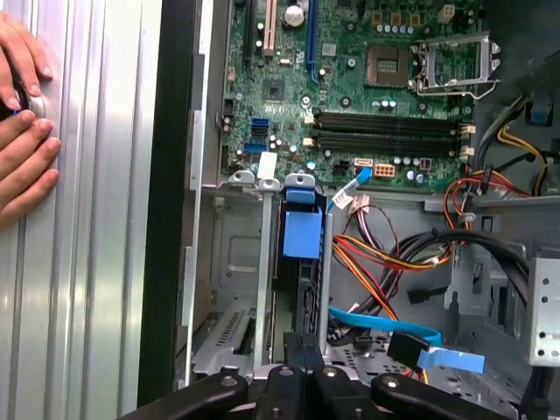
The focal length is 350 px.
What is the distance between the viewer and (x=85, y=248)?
367 mm

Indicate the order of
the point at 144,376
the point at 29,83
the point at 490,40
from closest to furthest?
the point at 144,376 < the point at 490,40 < the point at 29,83

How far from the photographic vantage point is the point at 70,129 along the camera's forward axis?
0.37 meters

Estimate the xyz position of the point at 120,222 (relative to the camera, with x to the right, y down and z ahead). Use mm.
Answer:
(-170, 9, 367)

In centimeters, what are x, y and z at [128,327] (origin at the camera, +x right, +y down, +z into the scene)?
(-16.2, 12.1, 36.7)

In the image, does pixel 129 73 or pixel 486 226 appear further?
pixel 129 73

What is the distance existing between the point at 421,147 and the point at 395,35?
0.377ft

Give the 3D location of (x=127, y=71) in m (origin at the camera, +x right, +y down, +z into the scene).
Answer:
(-0.163, -0.153, 0.366)

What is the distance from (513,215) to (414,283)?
11.9 cm

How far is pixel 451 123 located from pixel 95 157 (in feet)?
1.20

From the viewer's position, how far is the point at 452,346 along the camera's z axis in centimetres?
33.7

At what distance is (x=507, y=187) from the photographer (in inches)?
11.69

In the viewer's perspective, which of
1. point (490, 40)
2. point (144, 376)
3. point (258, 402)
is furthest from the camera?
point (490, 40)

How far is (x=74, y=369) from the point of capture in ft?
1.21

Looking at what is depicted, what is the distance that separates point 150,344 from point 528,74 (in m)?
0.34

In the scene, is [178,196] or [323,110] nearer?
[178,196]

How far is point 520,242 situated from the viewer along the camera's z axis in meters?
0.26

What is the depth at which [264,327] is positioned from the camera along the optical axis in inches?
8.15

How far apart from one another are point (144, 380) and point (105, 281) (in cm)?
21.2

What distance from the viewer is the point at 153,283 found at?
0.617ft

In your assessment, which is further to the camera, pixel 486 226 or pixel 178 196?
pixel 486 226

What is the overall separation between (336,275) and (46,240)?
1.020 feet

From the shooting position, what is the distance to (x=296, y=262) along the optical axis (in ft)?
0.68
